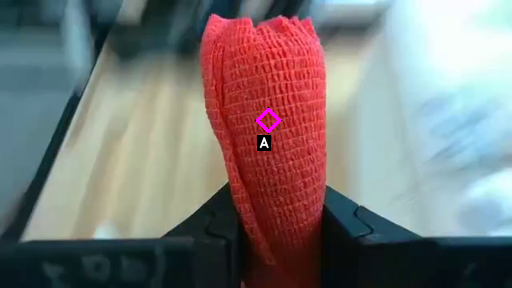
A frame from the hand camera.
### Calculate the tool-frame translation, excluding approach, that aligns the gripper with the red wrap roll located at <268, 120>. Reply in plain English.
Move the gripper 0.007 m left and 0.038 m up.

